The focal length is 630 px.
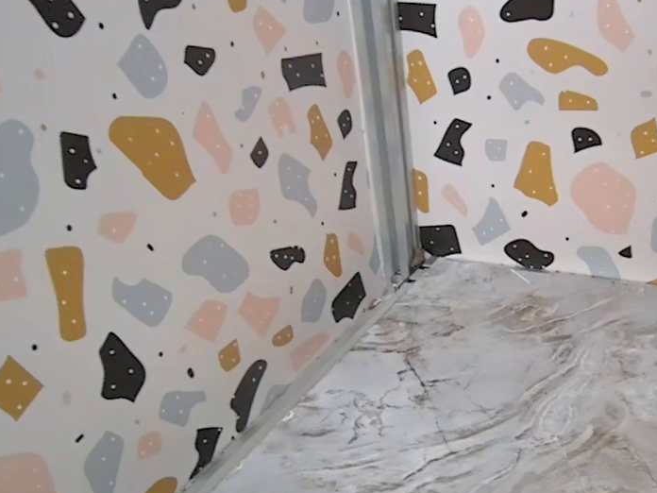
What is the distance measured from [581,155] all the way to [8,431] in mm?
459

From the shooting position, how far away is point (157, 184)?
0.44m

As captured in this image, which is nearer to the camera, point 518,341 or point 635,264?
point 518,341

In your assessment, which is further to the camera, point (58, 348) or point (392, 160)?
point (392, 160)

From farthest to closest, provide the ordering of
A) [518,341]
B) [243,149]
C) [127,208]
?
[243,149], [518,341], [127,208]

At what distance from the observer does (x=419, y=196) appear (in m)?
0.65

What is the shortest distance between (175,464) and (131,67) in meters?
0.24

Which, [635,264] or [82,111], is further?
[635,264]

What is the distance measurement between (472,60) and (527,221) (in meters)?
0.14

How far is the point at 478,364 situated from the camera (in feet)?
1.46

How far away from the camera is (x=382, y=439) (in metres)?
0.39

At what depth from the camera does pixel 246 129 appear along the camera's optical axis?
0.50 m

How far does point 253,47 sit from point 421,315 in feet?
0.74

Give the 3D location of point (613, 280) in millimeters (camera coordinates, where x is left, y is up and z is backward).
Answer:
(-249, -27, -524)

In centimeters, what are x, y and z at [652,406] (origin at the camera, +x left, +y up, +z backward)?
(-20.6, -9.4, -36.7)

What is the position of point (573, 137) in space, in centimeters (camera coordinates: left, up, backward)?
(-21.3, 8.6, -54.1)

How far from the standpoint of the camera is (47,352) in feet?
1.25

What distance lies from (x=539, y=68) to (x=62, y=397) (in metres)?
0.42

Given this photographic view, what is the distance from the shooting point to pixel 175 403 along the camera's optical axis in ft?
1.48

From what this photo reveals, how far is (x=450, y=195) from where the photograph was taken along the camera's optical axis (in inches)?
24.63

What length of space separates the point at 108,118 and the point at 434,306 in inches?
10.67

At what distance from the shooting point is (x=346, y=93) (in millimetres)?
593

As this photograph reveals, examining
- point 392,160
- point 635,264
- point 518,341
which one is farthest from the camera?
point 392,160
